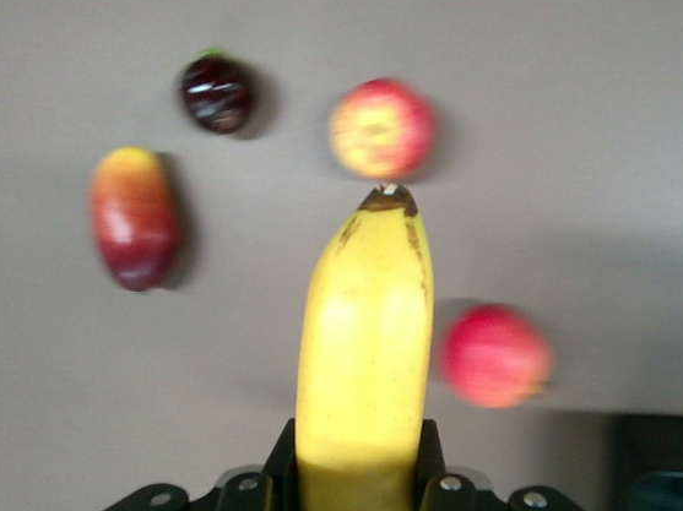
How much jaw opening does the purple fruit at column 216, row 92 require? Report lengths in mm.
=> around 54 mm
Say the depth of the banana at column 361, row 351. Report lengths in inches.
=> around 4.8 in
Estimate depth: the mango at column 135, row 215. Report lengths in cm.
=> around 38.1 cm
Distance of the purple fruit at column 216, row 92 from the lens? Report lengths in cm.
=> around 35.6 cm
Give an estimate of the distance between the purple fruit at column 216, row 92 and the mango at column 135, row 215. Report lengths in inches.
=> around 4.7 in
